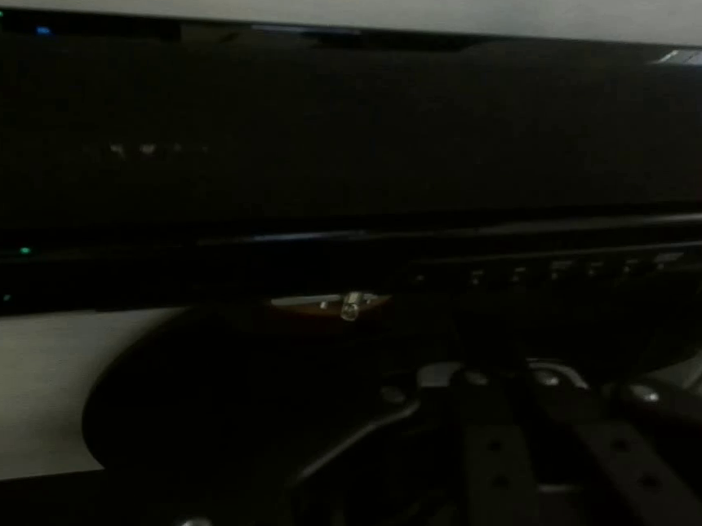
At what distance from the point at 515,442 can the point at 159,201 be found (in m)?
0.100

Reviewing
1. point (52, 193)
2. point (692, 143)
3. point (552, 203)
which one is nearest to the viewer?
point (52, 193)

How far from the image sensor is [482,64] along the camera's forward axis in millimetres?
189

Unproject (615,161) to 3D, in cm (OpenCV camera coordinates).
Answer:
(8.3, -3.2, 18.6)

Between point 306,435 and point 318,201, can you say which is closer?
point 306,435

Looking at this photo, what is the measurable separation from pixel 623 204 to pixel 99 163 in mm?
147

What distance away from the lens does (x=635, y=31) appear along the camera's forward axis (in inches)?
8.97

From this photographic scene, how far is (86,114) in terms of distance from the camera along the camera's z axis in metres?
0.153

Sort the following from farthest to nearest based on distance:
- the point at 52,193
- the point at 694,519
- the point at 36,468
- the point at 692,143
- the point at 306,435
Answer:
the point at 36,468, the point at 692,143, the point at 52,193, the point at 306,435, the point at 694,519

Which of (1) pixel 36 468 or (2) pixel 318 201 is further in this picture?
(1) pixel 36 468

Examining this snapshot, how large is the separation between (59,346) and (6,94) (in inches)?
5.46

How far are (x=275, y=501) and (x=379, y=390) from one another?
40 millimetres

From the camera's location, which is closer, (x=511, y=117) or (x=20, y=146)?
(x=20, y=146)

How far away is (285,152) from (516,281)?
77 mm

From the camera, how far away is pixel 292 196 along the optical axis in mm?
156

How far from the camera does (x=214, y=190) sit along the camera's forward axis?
0.152 metres

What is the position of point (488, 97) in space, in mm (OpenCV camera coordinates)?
(43, -51, 185)

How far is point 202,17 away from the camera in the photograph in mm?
190

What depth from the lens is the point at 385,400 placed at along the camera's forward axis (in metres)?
0.120

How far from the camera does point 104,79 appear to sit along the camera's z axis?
0.158 metres

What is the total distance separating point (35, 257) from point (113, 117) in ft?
0.133

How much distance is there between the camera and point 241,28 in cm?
17.9

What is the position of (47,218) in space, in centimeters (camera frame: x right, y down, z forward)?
(-6.9, -1.0, 14.0)
